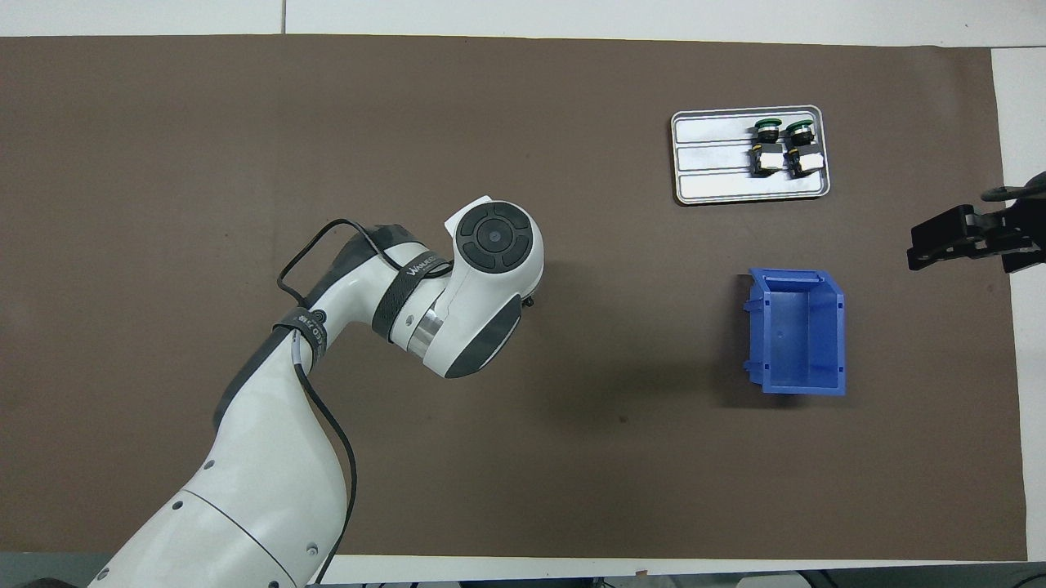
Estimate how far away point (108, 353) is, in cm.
84.3
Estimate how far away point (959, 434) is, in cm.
83.7
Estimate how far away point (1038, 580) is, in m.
1.564
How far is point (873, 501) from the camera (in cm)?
82.5
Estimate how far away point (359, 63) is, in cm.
88.2
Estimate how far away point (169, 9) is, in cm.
89.3
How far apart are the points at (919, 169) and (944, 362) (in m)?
0.300
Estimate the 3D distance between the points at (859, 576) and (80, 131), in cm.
205.9
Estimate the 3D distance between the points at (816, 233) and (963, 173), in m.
0.253
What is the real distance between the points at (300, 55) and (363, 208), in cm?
26.6
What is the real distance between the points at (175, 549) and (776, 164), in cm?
85.6
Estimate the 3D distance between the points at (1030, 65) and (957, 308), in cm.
41.2
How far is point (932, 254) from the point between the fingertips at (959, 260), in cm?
8.4
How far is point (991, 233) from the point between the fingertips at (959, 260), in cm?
10.3
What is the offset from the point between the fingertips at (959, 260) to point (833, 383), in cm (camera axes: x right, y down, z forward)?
1.0, 15.6, 23.8
